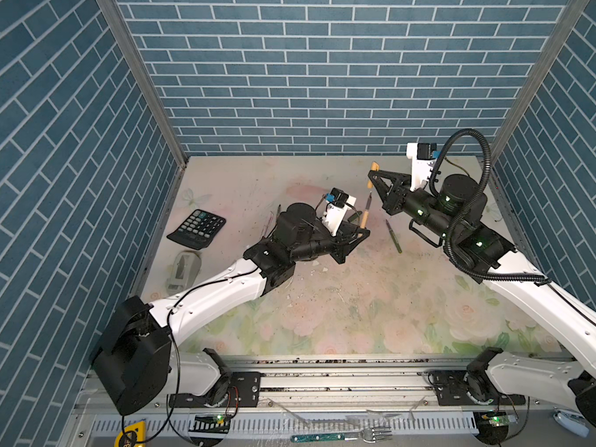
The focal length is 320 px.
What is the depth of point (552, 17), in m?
0.882
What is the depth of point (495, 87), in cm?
104.3
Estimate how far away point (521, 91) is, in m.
1.049
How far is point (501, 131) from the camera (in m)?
1.172
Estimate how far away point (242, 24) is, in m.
0.886
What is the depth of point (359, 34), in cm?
90.3
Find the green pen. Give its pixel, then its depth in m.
(398, 246), 0.994 m
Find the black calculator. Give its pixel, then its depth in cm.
(196, 232), 100.6 cm
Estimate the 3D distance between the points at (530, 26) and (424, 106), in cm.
35.1
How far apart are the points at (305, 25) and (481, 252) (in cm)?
72.7
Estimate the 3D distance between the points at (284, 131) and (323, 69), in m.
0.282
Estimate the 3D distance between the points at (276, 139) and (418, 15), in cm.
61.2
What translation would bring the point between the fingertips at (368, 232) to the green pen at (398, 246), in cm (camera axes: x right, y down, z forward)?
12.6, 7.6, 25.6
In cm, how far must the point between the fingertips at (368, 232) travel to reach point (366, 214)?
5.0
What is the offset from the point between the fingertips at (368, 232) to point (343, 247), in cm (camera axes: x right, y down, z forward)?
-6.1, 1.7, -8.1
